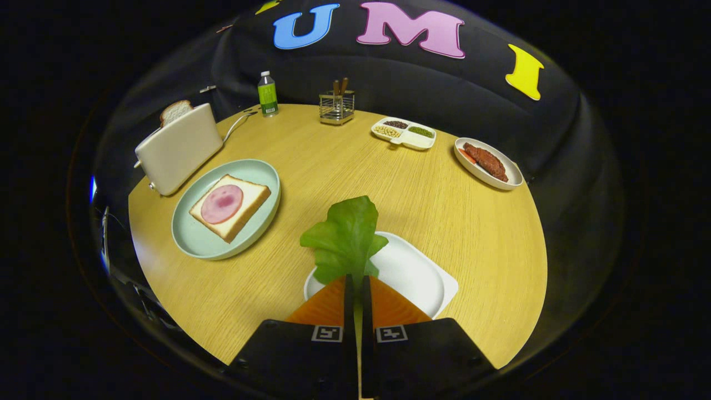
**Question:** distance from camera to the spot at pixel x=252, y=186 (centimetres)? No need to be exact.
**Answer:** Approximately 24 centimetres.

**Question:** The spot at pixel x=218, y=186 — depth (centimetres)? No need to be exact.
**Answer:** Estimated at 24 centimetres.

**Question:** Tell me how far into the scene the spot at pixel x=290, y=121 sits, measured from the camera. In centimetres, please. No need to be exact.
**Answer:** That's 48 centimetres.

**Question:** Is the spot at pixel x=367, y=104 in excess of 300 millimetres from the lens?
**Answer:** yep

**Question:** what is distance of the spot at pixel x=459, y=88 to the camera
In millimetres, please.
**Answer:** About 395 millimetres from the camera.

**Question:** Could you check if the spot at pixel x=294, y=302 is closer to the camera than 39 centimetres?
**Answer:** yep

